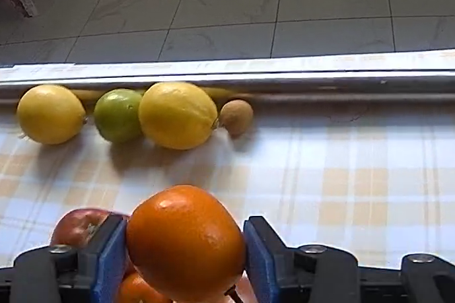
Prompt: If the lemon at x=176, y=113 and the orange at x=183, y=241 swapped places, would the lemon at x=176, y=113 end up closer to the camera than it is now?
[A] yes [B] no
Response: [A]

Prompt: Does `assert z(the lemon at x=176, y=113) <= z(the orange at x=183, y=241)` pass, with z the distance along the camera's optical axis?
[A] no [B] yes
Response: [A]

